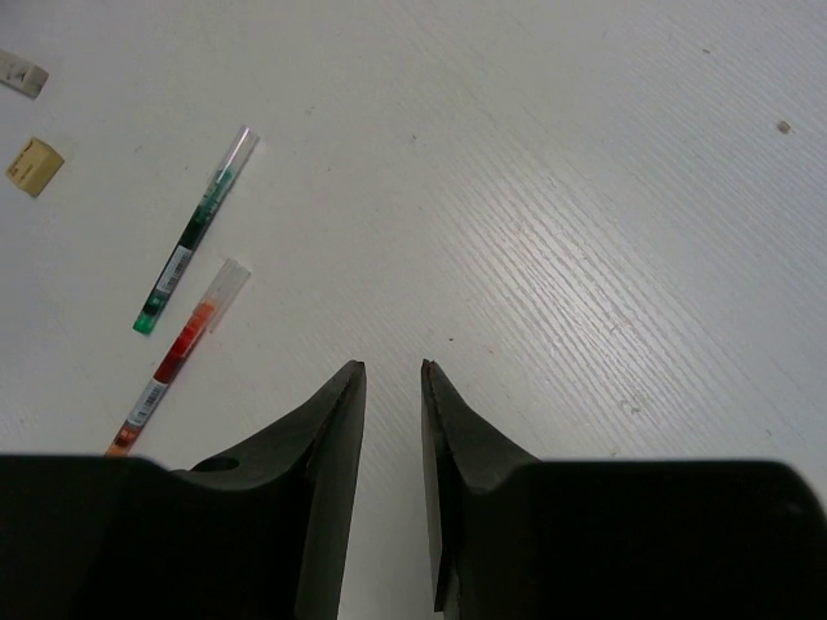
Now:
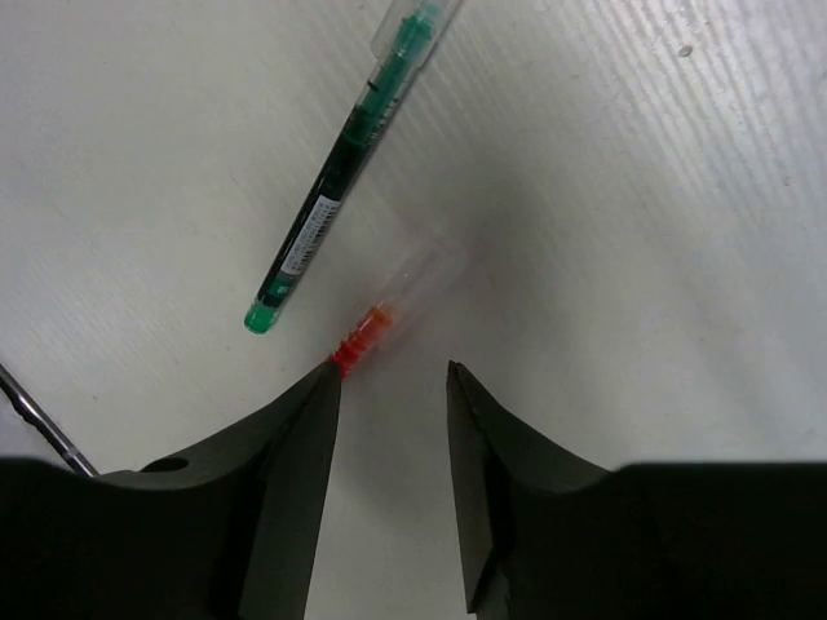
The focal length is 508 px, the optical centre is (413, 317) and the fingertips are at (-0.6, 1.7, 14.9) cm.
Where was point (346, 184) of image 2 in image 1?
[195, 240]
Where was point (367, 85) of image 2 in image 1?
[203, 196]
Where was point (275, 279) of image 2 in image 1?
[153, 295]
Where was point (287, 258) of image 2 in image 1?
[160, 281]
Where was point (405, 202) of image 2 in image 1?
[222, 247]
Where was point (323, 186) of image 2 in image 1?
[181, 241]
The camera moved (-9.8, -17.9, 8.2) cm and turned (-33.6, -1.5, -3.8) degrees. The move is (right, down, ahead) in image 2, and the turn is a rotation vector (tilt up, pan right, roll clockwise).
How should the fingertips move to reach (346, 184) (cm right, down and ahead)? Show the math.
Match in image 1: (195, 240)
Lens distortion: small
Without the rotation = (195, 240) rotated by (33.6, 1.5, 3.8) degrees = (159, -162)
Disparity in y = -162 − 184 = -346 px
Pixels from centre = -162 − 317 = -479 px
Depth = (focal length × move down − pixels from centre × move ahead) ÷ disparity = (508 × (-17.9) − (-479) × 8.2) ÷ (-346) = (-9093.2 − (-3927.8)) ÷ (-346) = -5165.4 ÷ (-346) = 14.9 cm
Right of the camera = (x − centre x) × depth ÷ focal length = (346 − 413) × 14.9 ÷ 508 = -2.0 cm
Down from the camera = (y − centre y) × depth ÷ focal length = (184 − 317) × 14.9 ÷ 508 = -3.9 cm
From the fingertips = (right, down, depth) − fingertips = (-2.0, -3.9, 14.9) − (-0.6, 1.7, 14.9) = (-1.4, -5.6, 0.0) cm
Between the fingers? no
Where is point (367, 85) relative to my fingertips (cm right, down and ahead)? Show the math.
Match in image 1: (203, 196)
Lens distortion: small
Without the rotation = (203, 196) rotated by (33.6, 1.5, 3.8) degrees = (156, -246)
Disparity in y = -246 − 85 = -331 px
Pixels from centre = -246 − 317 = -563 px
Depth = (focal length × move down − pixels from centre × move ahead) ÷ disparity = (508 × (-17.9) − (-563) × 8.2) ÷ (-331) = (-9093.2 − (-4616.6)) ÷ (-331) = -4476.6 ÷ (-331) = 13.5 cm
Right of the camera = (x − centre x) × depth ÷ focal length = (367 − 413) × 13.5 ÷ 508 = -1.2 cm
Down from the camera = (y − centre y) × depth ÷ focal length = (85 − 317) × 13.5 ÷ 508 = -6.2 cm
From the fingertips = (right, down, depth) − fingertips = (-1.2, -6.2, 13.5) − (-0.6, 1.7, 14.9) = (-0.6, -7.9, -1.4) cm
Between the fingers? no
